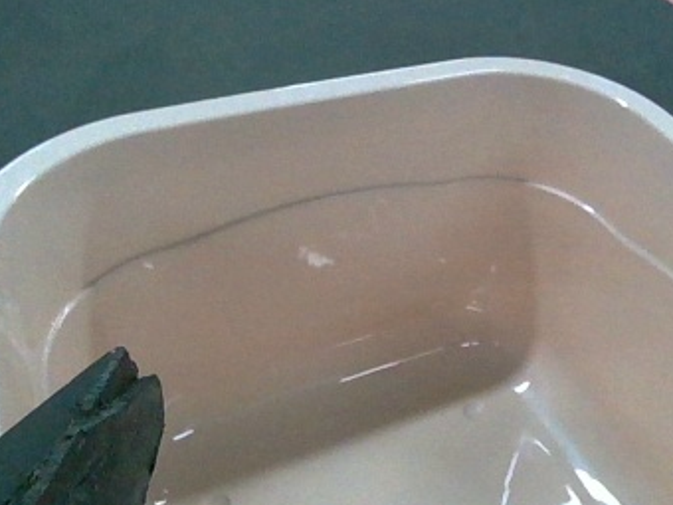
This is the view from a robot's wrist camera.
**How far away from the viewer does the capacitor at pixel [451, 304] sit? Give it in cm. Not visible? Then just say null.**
null

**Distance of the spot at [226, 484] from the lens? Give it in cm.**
About 33.0cm.

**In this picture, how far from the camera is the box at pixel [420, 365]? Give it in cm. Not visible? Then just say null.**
About 36.4cm.

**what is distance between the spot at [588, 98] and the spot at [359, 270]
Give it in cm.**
About 11.3cm.

